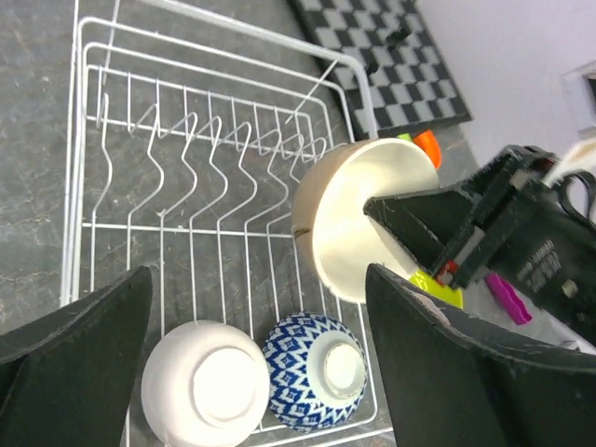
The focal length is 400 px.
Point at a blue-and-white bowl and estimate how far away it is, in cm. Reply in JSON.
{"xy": [312, 349], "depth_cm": 36.7}
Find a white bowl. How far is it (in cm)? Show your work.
Location: (205, 382)
Endpoints: (142, 383), (268, 383)
Apparent size = 268 - 142 = 126 px
Physical size ~ 10.2 cm
Distance from the camera = focal length * physical size / apparent size = 400 * 10.2 / 126 = 32.4 cm
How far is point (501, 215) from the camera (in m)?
0.234
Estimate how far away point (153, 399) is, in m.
0.303
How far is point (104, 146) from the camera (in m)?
0.411
